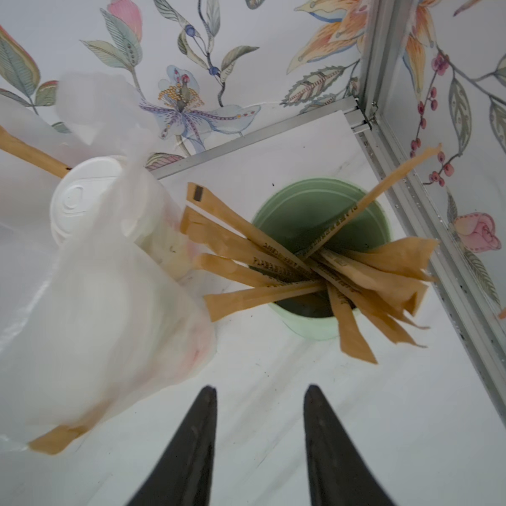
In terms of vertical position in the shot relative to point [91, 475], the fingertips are further up.
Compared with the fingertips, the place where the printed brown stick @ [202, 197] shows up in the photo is higher.
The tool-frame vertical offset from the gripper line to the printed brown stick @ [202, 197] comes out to 3.2 centimetres up.
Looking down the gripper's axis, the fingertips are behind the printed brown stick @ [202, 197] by 10.8 centimetres.
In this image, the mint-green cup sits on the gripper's right.
